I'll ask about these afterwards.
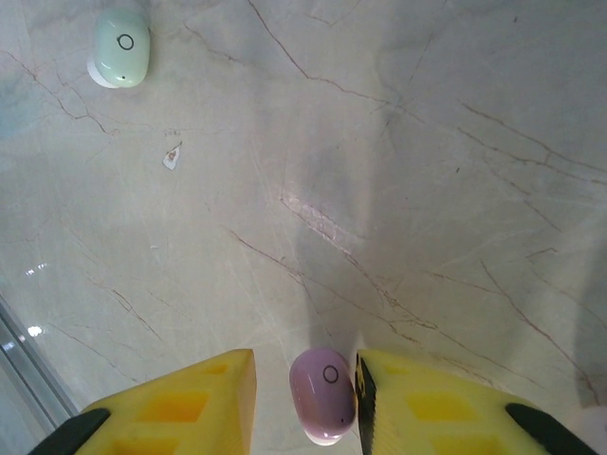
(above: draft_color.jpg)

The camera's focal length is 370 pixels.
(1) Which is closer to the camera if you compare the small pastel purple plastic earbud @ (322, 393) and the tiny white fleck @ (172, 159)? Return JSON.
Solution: {"estimate": "small pastel purple plastic earbud"}
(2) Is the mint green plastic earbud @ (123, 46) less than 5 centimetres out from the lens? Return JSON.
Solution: {"estimate": false}
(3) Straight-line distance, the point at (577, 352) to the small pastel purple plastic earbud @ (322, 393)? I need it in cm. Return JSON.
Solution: {"estimate_cm": 5.3}
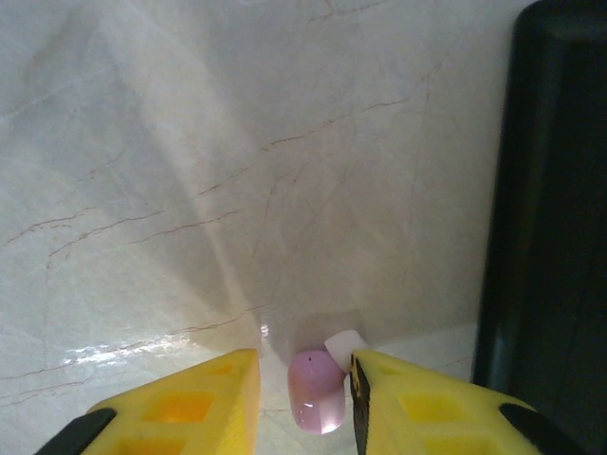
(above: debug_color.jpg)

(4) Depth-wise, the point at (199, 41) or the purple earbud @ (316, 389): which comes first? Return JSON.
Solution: {"estimate": "point at (199, 41)"}
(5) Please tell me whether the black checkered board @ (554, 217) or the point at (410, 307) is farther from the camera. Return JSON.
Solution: {"estimate": "point at (410, 307)"}
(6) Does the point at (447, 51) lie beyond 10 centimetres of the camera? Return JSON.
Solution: {"estimate": false}
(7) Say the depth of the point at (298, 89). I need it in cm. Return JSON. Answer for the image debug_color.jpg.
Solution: {"estimate_cm": 7.3}
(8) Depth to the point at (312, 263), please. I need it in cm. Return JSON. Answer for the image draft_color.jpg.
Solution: {"estimate_cm": 9.8}
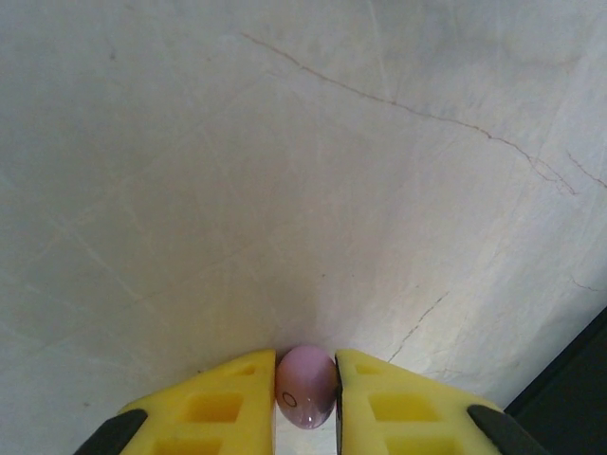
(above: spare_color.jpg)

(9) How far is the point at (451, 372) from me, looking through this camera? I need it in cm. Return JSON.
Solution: {"estimate_cm": 14.4}
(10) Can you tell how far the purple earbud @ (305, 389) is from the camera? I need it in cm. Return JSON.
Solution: {"estimate_cm": 8.1}
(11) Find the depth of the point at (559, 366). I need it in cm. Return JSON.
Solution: {"estimate_cm": 18.8}
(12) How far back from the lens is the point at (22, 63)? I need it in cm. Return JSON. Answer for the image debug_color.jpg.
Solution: {"estimate_cm": 6.9}
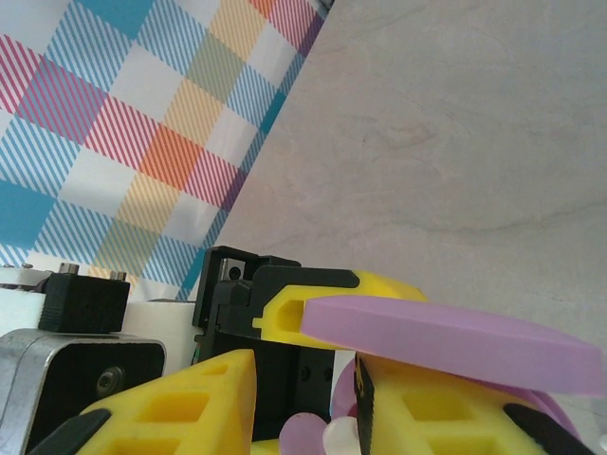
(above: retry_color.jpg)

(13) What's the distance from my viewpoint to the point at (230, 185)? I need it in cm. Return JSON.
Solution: {"estimate_cm": 73.4}
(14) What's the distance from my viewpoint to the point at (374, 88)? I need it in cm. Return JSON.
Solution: {"estimate_cm": 54.9}
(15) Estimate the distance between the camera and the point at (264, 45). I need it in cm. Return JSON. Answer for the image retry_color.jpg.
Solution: {"estimate_cm": 69.3}
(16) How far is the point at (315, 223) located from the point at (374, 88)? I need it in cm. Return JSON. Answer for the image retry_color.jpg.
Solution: {"estimate_cm": 22.0}
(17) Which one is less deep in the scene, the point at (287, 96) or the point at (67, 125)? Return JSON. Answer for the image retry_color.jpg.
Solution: {"estimate": "point at (67, 125)"}
